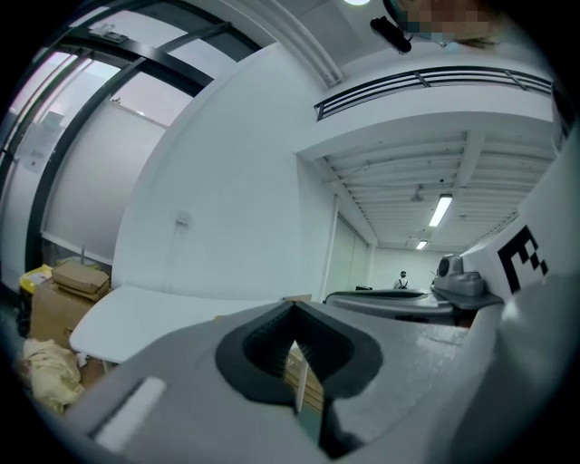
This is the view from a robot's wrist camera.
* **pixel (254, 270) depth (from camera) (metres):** 1.142
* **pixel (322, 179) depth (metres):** 1.915
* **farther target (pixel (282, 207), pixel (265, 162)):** pixel (282, 207)
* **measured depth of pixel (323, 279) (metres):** 1.998
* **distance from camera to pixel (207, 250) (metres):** 0.862
